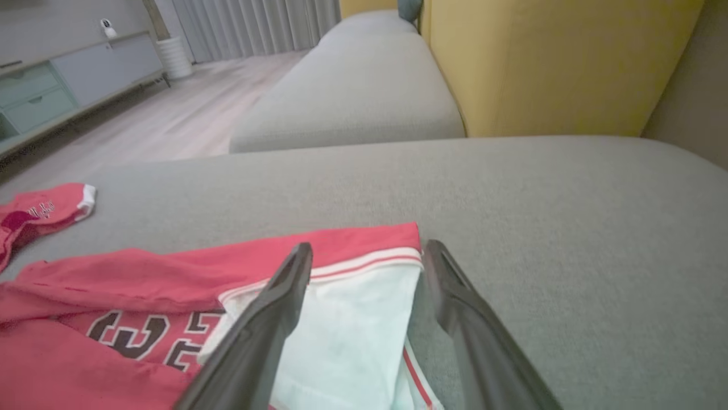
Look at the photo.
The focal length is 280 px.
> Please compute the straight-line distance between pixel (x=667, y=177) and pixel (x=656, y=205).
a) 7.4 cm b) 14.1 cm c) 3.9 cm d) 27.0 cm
a)
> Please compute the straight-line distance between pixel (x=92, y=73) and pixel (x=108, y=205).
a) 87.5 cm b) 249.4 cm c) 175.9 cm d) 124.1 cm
b)
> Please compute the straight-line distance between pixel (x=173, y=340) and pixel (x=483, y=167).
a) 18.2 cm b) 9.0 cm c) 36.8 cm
c)
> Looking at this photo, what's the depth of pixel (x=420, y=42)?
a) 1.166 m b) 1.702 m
a)
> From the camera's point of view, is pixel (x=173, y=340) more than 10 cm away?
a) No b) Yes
b)
